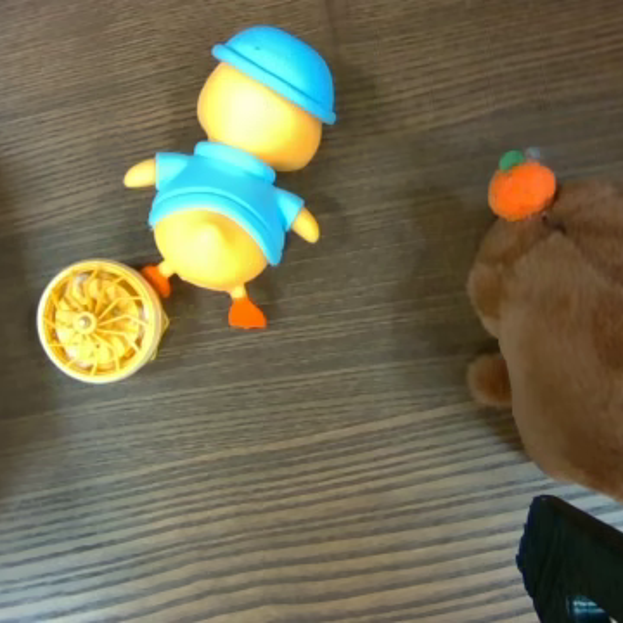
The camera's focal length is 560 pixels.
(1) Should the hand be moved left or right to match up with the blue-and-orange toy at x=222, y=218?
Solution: Left
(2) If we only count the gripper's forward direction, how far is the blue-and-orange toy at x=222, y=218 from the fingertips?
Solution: 13 centimeters
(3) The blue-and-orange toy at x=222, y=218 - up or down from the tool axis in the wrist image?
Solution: Up
